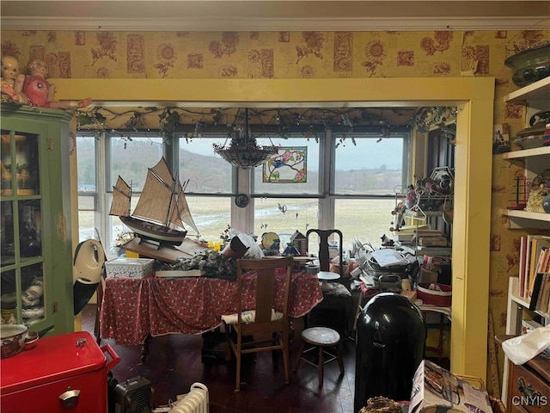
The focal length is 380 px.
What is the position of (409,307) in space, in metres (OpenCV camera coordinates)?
(0.71, 0.53, 2.00)

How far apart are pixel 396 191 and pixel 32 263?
3.77m

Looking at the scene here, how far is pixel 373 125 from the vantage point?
4.38 meters

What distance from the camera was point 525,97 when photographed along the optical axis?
2039 mm

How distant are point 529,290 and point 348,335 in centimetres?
209

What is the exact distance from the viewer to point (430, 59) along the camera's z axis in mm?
2117

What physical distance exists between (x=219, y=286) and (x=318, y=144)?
2243 mm

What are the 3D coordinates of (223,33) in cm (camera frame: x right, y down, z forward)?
(-29, -98, 214)

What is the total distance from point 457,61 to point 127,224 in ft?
9.89

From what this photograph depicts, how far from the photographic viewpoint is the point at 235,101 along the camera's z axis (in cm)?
216

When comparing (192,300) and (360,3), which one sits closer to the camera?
(360,3)

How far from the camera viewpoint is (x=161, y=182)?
3.82 metres

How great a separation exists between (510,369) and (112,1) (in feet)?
8.32

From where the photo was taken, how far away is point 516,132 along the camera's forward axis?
2.13m

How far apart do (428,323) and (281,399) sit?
4.70ft

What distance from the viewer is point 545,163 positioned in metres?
2.13

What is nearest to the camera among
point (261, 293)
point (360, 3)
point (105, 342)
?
point (360, 3)

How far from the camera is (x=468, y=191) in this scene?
2.13 m

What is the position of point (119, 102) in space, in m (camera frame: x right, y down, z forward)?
(-0.92, -0.61, 2.23)

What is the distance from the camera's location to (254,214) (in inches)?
184

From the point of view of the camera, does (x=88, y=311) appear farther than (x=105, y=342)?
Yes

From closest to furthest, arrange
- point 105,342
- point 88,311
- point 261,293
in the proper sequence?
point 261,293
point 105,342
point 88,311

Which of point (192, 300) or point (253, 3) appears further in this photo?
point (192, 300)
